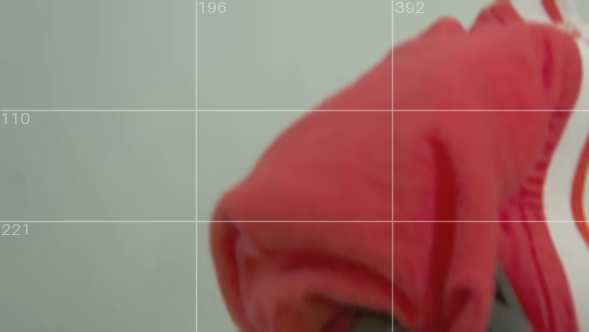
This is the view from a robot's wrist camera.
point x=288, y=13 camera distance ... 594 millimeters
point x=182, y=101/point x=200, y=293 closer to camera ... Point x=182, y=101
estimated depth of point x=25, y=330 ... 646 millimeters
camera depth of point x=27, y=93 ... 546 millimeters
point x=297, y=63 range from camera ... 621 millimeters
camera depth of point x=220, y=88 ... 604 millimeters
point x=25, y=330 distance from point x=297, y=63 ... 434 millimeters
